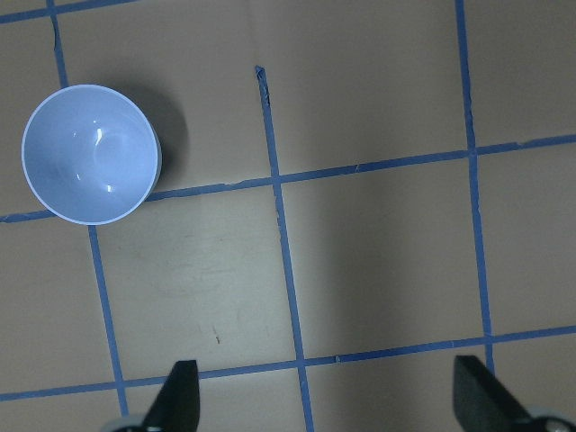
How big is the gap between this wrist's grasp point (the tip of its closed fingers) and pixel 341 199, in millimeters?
362

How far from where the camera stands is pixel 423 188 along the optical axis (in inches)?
19.95

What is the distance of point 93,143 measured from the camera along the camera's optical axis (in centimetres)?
50.0

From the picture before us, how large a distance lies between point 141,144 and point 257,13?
0.21 metres

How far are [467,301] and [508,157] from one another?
184mm

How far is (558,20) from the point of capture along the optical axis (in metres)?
0.48

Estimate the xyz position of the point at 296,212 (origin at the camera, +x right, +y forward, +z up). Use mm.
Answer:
(6, 514, 3)

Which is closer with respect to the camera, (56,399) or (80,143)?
(80,143)

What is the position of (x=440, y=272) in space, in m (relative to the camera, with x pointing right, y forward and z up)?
(0.184, 0.517, -0.071)

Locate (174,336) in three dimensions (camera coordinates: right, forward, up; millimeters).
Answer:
(-151, 534, -155)

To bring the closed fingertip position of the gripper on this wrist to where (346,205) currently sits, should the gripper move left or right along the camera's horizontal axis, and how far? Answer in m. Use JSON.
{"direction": "right", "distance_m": 0.056}

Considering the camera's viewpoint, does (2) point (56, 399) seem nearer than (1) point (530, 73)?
No

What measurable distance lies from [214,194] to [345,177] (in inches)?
6.37

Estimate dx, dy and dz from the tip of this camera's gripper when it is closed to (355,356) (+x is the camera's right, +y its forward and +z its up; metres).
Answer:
(0.068, 0.370, -0.122)

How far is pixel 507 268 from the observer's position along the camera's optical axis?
51.2 cm

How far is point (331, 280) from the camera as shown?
0.52 metres

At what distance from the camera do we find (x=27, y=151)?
1.486ft

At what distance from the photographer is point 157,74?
501mm

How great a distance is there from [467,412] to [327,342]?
1.335 ft

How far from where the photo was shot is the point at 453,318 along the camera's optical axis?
1.713 feet

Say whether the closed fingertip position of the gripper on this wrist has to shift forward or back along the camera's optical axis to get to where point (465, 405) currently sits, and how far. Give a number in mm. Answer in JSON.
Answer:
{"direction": "back", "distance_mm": 25}

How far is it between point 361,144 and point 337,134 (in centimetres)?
3.1

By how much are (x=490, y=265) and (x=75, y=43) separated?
573 millimetres

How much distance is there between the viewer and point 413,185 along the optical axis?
507 mm
